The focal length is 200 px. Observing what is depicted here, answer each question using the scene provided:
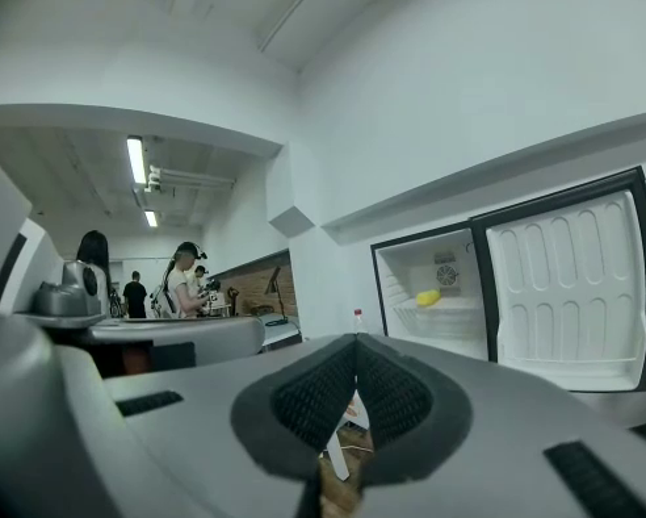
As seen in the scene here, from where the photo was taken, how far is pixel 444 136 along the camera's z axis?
2.064ft

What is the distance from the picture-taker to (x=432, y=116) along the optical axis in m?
0.649

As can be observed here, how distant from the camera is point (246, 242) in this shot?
2598mm

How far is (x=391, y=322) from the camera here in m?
0.717

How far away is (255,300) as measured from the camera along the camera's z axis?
9.090 ft

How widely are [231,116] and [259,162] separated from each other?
3.962 feet

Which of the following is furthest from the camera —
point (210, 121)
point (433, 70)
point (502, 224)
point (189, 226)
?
point (189, 226)

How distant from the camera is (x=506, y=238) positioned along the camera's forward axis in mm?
324

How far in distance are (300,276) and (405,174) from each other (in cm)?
103.3

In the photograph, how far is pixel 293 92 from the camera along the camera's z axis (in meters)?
1.395

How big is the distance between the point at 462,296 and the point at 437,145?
0.635m

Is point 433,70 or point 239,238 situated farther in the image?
point 239,238

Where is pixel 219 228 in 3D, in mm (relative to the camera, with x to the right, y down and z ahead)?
(-2041, -572, 3762)

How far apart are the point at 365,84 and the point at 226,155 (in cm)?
255.2

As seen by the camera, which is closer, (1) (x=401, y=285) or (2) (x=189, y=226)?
(1) (x=401, y=285)

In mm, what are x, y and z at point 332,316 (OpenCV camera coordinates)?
(58, 368, 1263)

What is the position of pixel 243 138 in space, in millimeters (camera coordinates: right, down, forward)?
(-565, -795, 1191)

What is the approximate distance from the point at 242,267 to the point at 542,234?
328.8 centimetres

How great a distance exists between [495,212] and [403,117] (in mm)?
717

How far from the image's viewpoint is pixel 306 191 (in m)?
1.280

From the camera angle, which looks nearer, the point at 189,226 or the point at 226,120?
the point at 226,120

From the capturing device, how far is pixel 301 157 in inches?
50.82

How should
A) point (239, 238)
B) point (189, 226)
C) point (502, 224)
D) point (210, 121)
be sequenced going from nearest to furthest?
point (502, 224) → point (210, 121) → point (239, 238) → point (189, 226)
